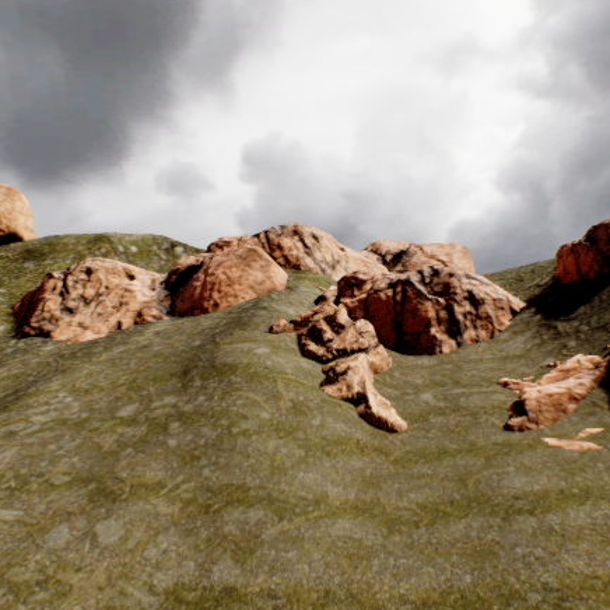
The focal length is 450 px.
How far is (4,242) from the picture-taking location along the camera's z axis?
65486 mm

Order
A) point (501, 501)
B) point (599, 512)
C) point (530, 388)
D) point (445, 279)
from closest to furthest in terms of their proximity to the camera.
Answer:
point (599, 512) → point (501, 501) → point (530, 388) → point (445, 279)

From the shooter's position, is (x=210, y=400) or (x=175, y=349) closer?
(x=210, y=400)

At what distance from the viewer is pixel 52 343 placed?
3459 centimetres

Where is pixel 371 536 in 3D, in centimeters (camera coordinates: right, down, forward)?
(181, 612, 1168)

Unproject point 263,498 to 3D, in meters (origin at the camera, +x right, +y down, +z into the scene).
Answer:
(-1.15, 5.80, 13.63)

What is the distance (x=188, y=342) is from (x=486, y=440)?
17457mm

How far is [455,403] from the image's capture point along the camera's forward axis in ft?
61.0

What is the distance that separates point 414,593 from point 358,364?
39.3 ft

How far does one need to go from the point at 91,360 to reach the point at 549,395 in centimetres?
2402

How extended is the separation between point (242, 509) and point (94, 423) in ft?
29.3

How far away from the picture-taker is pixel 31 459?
1730 cm

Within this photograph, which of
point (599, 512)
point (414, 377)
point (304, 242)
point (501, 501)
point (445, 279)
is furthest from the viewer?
point (304, 242)

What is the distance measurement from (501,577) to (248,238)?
55.3 meters

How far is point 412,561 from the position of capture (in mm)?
10530

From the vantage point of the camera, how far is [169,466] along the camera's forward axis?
15660 mm

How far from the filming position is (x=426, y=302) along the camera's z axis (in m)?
27.7

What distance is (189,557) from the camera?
1208 cm

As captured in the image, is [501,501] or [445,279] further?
[445,279]

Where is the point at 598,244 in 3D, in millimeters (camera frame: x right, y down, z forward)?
(18424, -3781, 25996)

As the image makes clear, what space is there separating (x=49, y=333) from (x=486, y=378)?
3228 cm

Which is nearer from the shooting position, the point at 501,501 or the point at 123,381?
the point at 501,501

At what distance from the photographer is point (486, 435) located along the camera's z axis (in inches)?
605
